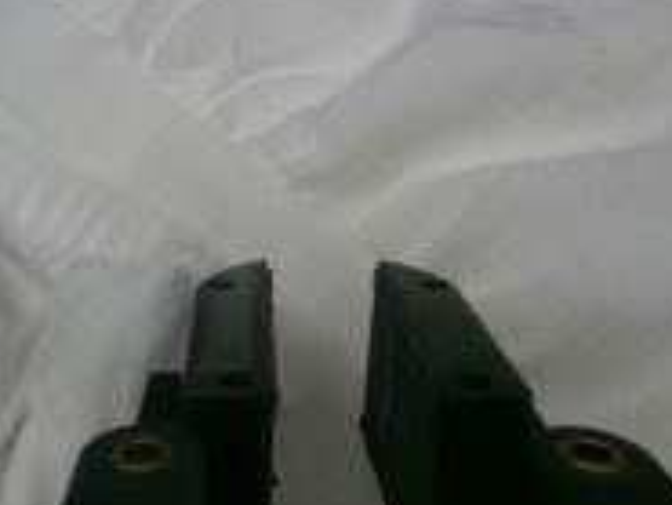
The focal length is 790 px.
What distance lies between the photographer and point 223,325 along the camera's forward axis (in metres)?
0.091

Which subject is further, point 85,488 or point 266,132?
point 266,132

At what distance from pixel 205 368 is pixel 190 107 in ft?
0.519

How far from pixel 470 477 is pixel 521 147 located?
144mm

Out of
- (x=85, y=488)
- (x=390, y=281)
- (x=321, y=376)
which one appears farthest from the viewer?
(x=321, y=376)

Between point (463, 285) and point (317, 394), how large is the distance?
4.1 cm

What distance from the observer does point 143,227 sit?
19.9 cm

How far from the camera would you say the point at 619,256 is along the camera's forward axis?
0.183 m

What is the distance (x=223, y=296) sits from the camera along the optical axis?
101mm

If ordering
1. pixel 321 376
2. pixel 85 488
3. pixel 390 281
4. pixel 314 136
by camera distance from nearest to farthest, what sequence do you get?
pixel 85 488 → pixel 390 281 → pixel 321 376 → pixel 314 136

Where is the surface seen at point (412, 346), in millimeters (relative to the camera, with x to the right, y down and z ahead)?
(8, 10, 87)

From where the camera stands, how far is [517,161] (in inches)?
8.07

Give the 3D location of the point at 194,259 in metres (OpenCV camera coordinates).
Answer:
(-0.035, 0.002, 0.189)

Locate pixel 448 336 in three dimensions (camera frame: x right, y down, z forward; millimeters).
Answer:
(12, 9, 86)

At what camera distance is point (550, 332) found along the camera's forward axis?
17.1 cm

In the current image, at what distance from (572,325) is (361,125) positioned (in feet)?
0.251

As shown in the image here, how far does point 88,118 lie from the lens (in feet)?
0.754

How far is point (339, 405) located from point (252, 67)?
0.371ft

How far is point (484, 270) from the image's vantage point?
0.182m

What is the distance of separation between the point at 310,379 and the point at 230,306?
7.8 cm

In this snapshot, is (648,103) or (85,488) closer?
(85,488)

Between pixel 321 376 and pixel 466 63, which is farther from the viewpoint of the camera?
pixel 466 63

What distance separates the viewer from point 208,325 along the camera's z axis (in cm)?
9.1
